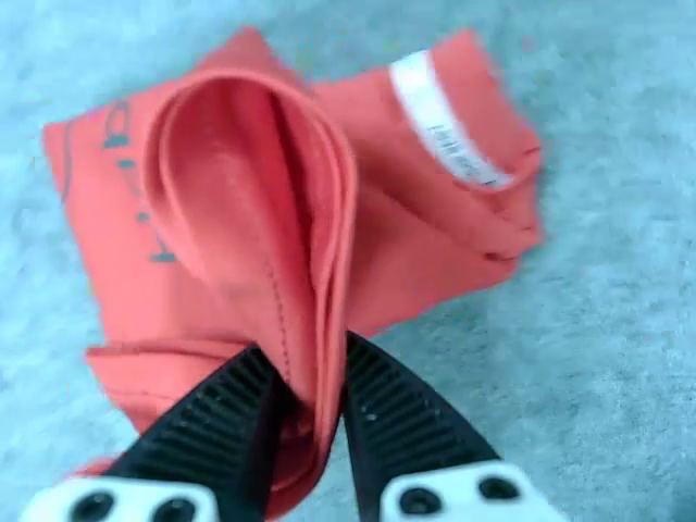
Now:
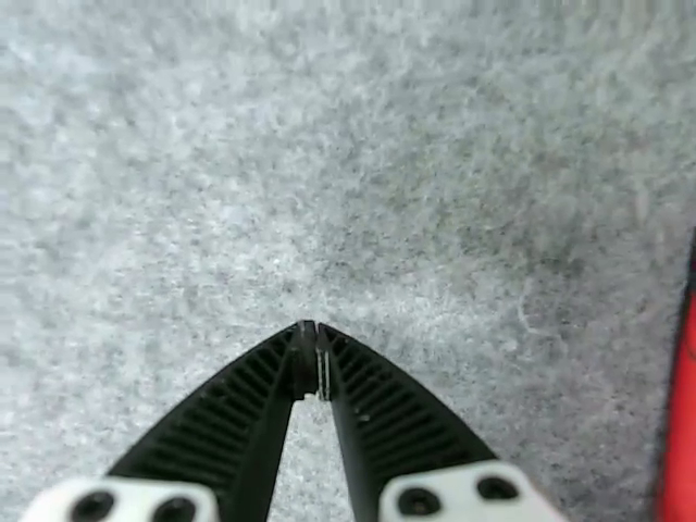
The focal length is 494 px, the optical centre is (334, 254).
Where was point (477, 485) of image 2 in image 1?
on the gripper
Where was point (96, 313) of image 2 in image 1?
out of view
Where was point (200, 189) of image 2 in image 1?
out of view
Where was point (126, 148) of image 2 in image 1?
out of view
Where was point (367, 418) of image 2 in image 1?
on the gripper
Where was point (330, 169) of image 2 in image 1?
out of view
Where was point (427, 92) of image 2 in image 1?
out of view
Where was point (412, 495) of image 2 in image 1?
on the gripper
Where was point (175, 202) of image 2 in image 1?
out of view
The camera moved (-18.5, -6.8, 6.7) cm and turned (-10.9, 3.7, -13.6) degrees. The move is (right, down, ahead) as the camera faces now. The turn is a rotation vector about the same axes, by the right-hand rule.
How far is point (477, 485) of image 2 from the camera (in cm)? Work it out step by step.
Match in image 1: it moves with the camera, so can't triangulate
Depth by eye ≈ 7.5 cm
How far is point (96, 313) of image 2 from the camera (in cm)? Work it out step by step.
Match in image 1: out of view, so can't triangulate
Depth by eye ≈ 14.1 cm
